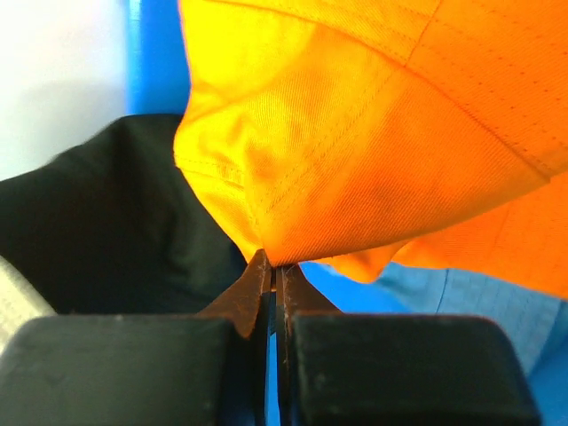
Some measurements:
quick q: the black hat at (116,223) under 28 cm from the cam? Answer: yes
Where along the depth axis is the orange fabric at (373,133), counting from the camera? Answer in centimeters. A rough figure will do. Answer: It's 12 cm away.
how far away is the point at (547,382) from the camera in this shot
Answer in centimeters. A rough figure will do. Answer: I'd say 19 cm.
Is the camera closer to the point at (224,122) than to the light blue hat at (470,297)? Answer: yes
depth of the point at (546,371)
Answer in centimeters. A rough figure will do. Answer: Roughly 19 cm from the viewpoint.
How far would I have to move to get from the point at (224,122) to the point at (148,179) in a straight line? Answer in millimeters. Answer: 90 mm
